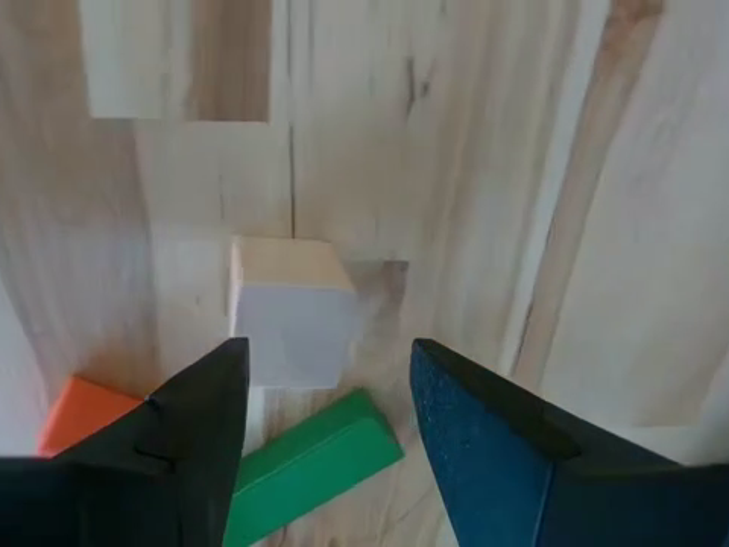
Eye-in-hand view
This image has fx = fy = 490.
On which side of the red block near <90, 414>, left or right as the camera sees it, should a brace go so it doesn't tip when the gripper pushes it sideways?
=> left
The gripper is over the pale wood cube near <290, 309> and must go to the red block near <90, 414>. Which way across the image should it move, left or right?
=> left
